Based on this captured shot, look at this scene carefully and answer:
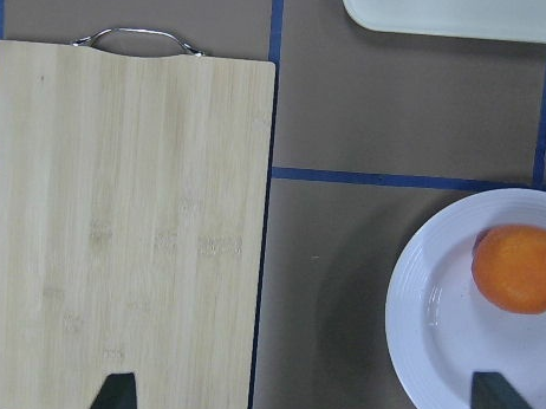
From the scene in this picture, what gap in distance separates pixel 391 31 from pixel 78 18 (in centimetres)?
27.1

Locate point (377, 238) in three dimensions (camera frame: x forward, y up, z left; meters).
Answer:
(0.499, -0.030, -0.095)

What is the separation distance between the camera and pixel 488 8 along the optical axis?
47.0cm

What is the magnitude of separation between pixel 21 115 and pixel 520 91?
17.21 inches

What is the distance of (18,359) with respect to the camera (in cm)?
49.4

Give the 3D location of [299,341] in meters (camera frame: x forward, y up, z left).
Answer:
(0.507, -0.125, -0.024)

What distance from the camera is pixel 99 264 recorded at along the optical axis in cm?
48.4

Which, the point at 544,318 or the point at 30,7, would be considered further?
the point at 544,318

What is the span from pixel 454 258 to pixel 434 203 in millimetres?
53

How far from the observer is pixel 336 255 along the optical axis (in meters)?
0.499

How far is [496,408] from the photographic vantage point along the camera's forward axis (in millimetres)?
133

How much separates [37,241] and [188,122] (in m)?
0.172

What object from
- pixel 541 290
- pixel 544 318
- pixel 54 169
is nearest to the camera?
pixel 541 290

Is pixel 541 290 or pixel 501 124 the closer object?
pixel 541 290

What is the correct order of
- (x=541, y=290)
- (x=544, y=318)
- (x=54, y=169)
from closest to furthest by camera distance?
1. (x=541, y=290)
2. (x=54, y=169)
3. (x=544, y=318)

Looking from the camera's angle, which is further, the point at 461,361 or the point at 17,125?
the point at 461,361

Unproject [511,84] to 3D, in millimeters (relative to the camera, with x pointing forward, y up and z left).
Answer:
(483, 106, -209)

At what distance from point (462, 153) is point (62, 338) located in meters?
0.396

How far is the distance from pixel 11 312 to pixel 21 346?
33mm

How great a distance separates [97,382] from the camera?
1.625 ft

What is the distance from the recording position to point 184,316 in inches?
19.26

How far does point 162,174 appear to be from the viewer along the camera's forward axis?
0.475m

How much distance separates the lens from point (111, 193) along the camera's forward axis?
1.564 feet
